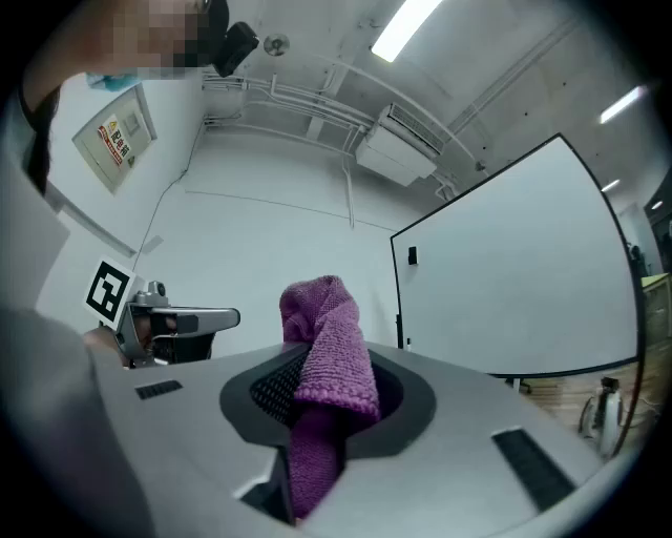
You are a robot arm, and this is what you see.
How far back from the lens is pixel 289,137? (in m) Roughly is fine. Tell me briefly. Pixel 289,137 sits 1.6 metres from the camera.
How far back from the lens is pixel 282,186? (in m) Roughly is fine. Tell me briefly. Pixel 282,186 sits 1.5 metres from the camera.
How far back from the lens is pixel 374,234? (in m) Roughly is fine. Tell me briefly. Pixel 374,234 sits 1.7 metres from the camera.
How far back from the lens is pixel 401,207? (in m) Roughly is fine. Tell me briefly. Pixel 401,207 sits 2.1 metres from the camera.
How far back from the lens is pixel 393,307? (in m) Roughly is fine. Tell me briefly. Pixel 393,307 sits 1.6 metres from the camera.
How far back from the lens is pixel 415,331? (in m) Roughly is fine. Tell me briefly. Pixel 415,331 sits 0.9 metres from the camera.
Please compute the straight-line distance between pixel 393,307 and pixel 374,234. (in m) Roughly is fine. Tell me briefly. The direct distance between pixel 393,307 and pixel 374,234 works out to 0.8 metres.
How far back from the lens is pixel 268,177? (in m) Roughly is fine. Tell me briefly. Pixel 268,177 has a depth from the camera of 1.4 metres.
